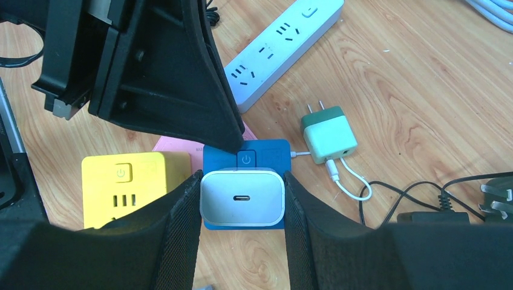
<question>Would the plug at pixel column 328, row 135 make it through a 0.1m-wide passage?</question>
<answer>yep</answer>
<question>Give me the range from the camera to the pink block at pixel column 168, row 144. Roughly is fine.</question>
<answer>24cm</answer>
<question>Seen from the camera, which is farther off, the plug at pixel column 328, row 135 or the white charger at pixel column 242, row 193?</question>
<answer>the plug</answer>
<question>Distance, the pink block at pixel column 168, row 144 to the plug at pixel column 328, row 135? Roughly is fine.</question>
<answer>15cm</answer>
